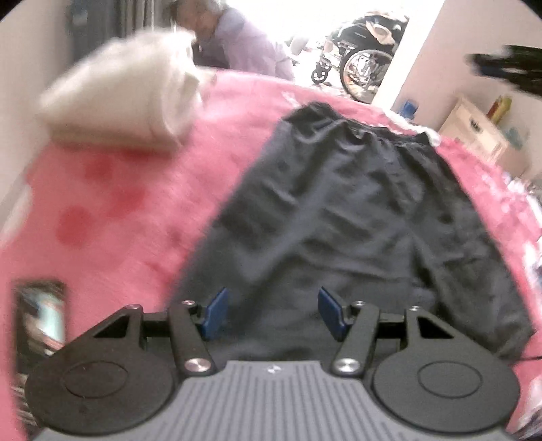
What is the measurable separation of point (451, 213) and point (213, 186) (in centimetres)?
38.4

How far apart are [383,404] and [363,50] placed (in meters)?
2.088

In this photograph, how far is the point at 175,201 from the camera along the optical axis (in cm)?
25.9

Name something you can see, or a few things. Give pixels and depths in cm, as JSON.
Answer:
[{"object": "pink bed", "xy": [111, 203], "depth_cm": 23.6}]

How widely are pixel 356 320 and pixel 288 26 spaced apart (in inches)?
91.12

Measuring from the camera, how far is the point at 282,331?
203 mm

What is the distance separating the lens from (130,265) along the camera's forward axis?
0.683 ft

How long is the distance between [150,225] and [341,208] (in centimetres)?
22.0

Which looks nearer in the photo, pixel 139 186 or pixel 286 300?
pixel 286 300

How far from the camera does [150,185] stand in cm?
26.2

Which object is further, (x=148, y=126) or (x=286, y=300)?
(x=148, y=126)

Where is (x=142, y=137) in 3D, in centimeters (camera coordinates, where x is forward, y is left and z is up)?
(27.5, 16.8, 12.3)

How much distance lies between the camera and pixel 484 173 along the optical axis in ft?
1.843

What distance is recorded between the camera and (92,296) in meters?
0.181

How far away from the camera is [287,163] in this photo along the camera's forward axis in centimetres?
32.1

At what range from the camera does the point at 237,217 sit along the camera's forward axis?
10.03 inches

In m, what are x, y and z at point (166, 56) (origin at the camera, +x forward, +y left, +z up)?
(0.242, 0.136, 0.225)

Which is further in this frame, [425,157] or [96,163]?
[425,157]
